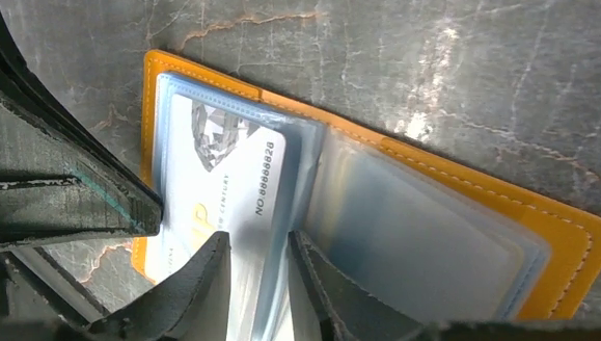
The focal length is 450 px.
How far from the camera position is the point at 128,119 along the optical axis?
196mm

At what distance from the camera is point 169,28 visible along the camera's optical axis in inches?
6.77

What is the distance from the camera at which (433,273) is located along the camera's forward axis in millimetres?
127

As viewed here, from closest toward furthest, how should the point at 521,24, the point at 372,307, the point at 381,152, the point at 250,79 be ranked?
the point at 372,307, the point at 521,24, the point at 381,152, the point at 250,79

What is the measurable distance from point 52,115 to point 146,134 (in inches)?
1.58

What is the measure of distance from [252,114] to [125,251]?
0.117 m

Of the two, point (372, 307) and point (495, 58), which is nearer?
point (372, 307)

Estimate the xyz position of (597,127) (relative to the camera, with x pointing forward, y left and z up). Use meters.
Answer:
(0.104, -0.065, 0.009)

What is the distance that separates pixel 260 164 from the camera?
145 millimetres

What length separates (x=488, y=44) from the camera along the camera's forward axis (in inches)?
4.44

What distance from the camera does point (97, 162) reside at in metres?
0.158

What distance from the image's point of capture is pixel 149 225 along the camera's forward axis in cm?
17.1

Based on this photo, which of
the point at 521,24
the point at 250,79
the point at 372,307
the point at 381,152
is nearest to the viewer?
the point at 372,307

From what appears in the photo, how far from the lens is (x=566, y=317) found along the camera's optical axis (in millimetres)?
113

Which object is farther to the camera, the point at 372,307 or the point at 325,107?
the point at 325,107

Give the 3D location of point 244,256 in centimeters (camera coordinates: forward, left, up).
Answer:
(15.7, 2.0, -3.0)

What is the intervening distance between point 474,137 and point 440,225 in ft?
0.081

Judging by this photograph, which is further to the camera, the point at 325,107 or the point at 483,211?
the point at 325,107

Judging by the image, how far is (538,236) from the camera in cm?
11.3

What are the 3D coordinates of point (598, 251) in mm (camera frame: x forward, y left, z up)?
(107, -68, -19)

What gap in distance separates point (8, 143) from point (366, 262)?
5.02 inches

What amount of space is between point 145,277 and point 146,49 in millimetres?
105

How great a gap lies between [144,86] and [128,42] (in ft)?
0.069
